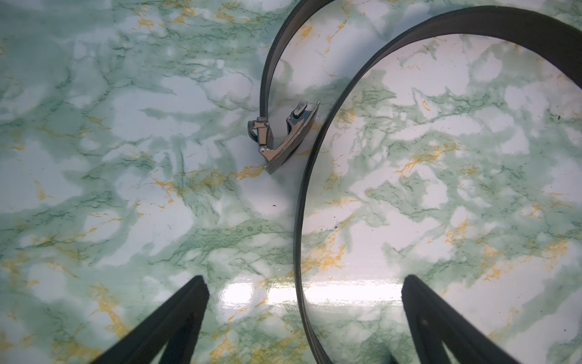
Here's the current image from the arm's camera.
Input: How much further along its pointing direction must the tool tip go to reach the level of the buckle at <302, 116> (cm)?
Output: 10.1 cm
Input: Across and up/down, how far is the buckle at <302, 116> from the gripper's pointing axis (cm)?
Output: 0.1 cm to the right and 5.1 cm up
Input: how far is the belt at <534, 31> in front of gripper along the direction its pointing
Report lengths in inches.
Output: 7.8 in
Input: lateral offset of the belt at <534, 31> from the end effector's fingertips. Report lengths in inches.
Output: 10.0 in to the right
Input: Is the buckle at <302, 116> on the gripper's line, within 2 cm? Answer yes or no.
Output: no
